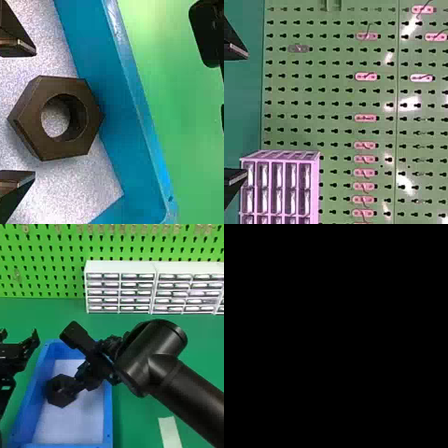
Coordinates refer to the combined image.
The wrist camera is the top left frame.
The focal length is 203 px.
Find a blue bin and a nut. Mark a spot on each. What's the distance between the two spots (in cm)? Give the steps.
Blue bin: pixel (139, 116), depth ≈ 21.7 cm
Nut: pixel (63, 86), depth ≈ 22.7 cm
Offset in the image plane ≈ 9.1 cm
Depth offset = 22.7 − 21.7 = 1.0 cm
Total distance = √(offset in the image plane² + depth offset²) = √(9.1² + 1.0²) = 9.2 cm
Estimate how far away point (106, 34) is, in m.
0.21
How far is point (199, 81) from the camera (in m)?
0.47
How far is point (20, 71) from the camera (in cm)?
23.0
